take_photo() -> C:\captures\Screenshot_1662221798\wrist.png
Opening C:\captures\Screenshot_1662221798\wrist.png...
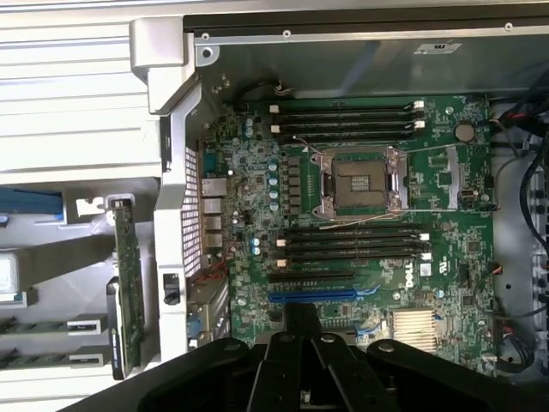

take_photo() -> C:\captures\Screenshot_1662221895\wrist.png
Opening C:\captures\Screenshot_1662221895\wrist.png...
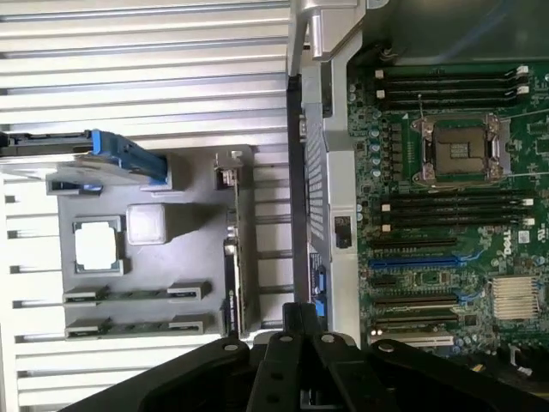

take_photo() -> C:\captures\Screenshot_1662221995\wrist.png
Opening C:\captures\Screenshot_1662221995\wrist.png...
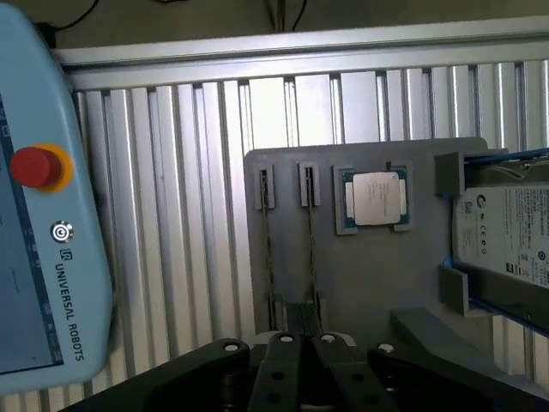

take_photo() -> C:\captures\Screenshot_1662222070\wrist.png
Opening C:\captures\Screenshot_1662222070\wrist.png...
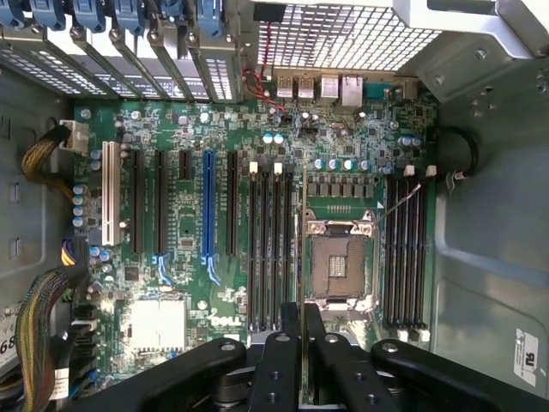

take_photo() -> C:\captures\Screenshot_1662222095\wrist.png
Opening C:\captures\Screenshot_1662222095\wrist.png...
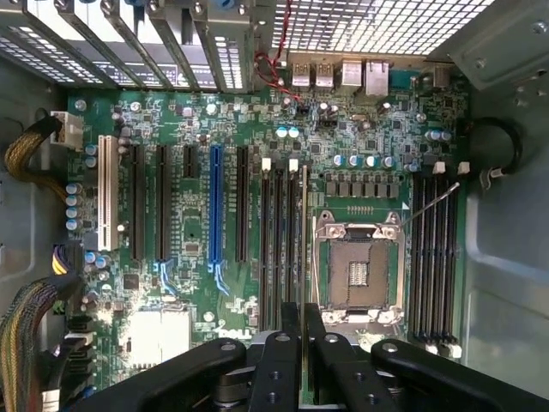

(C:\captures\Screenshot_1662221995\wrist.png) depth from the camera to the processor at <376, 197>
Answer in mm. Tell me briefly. About 273 millimeters.
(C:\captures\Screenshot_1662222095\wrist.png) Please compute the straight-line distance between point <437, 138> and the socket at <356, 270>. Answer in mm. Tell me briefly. Roughly 125 millimeters in a straight line.
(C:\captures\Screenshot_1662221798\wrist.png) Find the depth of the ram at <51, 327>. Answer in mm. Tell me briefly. About 366 millimeters from the camera.
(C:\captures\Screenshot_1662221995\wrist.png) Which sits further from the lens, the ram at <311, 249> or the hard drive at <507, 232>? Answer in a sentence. That would be the ram.
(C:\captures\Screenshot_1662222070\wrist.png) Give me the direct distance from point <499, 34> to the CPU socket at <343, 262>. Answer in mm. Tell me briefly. ~199 millimeters
